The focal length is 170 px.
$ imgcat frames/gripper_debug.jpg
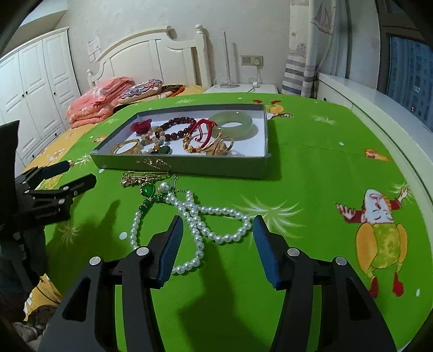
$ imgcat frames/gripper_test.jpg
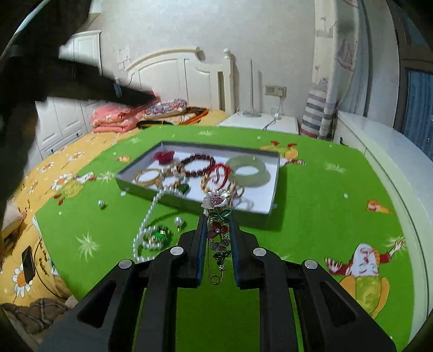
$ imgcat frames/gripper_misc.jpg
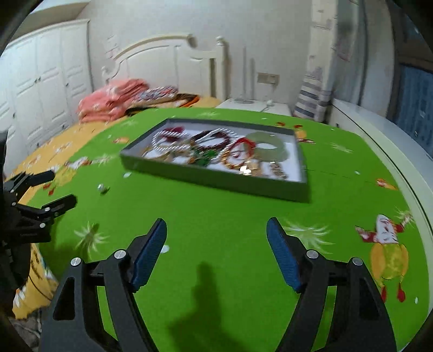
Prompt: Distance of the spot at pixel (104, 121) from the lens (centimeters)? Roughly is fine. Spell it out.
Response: One hundred fourteen centimetres.

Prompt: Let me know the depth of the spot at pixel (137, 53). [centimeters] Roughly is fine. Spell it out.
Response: One hundred eighteen centimetres.

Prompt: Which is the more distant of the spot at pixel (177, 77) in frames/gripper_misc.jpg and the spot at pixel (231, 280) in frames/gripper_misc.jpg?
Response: The spot at pixel (177, 77) in frames/gripper_misc.jpg.

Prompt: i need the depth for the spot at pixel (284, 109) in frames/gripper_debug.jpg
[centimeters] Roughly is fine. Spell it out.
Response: Thirty-four centimetres.

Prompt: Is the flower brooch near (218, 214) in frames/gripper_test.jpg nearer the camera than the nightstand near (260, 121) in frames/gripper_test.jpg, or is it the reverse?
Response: The flower brooch.

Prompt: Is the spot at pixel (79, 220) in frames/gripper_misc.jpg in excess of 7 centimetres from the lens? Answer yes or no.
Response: Yes.

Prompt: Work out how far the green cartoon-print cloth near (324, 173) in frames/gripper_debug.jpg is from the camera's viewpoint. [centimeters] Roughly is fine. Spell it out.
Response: Eighteen centimetres.

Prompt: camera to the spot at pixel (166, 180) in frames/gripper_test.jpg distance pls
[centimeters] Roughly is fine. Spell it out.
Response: Thirty-one centimetres.

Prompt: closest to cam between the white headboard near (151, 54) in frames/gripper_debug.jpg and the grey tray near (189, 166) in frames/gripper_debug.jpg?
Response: The grey tray.

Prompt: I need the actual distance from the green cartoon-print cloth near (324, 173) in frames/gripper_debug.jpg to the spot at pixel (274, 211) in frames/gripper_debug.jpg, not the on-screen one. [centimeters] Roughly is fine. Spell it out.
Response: Nine centimetres.

